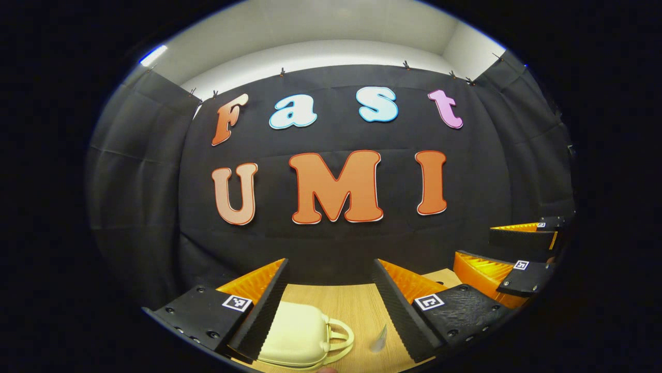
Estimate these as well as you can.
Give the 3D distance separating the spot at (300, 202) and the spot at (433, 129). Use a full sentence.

From the spot at (300, 202) to the spot at (433, 129) it is 28.6 inches.

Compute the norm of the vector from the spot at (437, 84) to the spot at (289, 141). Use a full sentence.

From the spot at (437, 84) to the spot at (289, 141) it is 37.3 inches.

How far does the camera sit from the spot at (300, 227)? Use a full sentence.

The scene depth at the spot at (300, 227) is 26.3 inches.

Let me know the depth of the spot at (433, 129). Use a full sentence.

In camera coordinates, the spot at (433, 129) has a depth of 24.4 inches.

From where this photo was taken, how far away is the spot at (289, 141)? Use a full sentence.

In camera coordinates, the spot at (289, 141) has a depth of 26.7 inches.

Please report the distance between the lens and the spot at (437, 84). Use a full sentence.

Relative to the camera, the spot at (437, 84) sits at a depth of 24.5 inches.

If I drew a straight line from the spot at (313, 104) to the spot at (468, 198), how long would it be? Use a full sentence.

Between the spot at (313, 104) and the spot at (468, 198), the distance is 36.0 inches.

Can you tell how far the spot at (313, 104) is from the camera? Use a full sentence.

Seen from the camera, the spot at (313, 104) lies at a depth of 26.7 inches.

